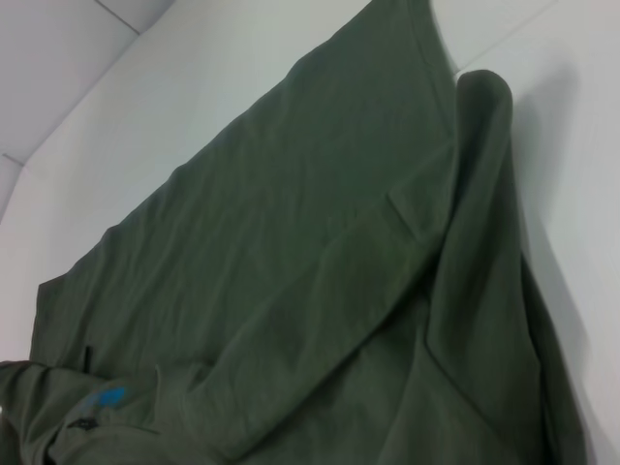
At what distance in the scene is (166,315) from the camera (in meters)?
0.456

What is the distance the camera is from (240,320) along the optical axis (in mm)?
377

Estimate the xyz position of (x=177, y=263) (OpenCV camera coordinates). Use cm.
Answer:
(-11.4, 2.3, 48.5)

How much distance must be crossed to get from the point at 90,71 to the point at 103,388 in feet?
2.384

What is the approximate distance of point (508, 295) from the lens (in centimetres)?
23.6

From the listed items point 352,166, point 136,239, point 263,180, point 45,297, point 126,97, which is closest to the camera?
point 352,166

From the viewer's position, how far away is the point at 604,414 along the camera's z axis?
20.0 cm

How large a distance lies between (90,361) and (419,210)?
0.351m

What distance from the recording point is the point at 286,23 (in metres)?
0.565

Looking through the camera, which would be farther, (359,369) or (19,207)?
(19,207)

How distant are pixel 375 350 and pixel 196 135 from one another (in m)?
0.386

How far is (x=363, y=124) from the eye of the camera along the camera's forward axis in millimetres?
384

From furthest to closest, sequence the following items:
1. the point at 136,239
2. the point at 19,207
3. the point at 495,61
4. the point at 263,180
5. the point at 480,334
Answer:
the point at 19,207
the point at 136,239
the point at 263,180
the point at 495,61
the point at 480,334

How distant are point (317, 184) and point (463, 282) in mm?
164

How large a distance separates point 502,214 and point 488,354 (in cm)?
6.4

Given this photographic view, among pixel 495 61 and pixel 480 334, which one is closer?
pixel 480 334

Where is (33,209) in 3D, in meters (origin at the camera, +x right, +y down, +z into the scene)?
(-0.450, -0.042, 0.945)

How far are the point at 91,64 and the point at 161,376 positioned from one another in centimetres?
76.6

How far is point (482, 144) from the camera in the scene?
0.265 m

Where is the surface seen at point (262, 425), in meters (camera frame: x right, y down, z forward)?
(-0.028, 0.101, 0.312)

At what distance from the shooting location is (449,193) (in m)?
0.268

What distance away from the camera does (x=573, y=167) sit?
0.254 metres
